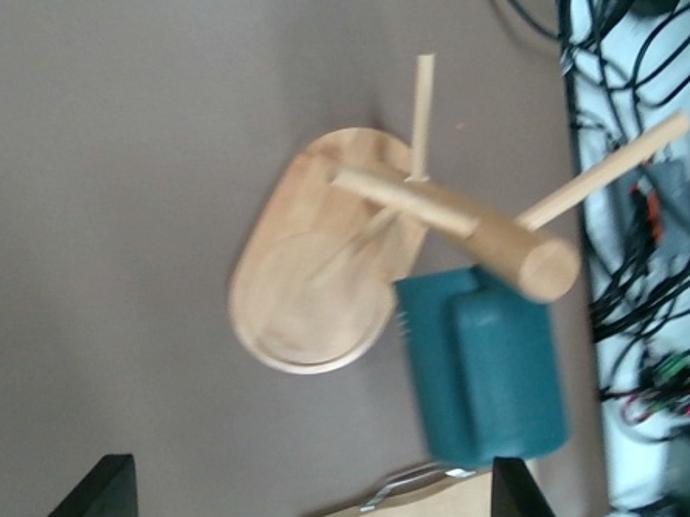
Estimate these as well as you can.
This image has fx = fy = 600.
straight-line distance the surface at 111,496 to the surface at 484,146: 44.5 cm
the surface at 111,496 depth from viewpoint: 13.6 cm
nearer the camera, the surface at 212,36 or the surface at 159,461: the surface at 212,36
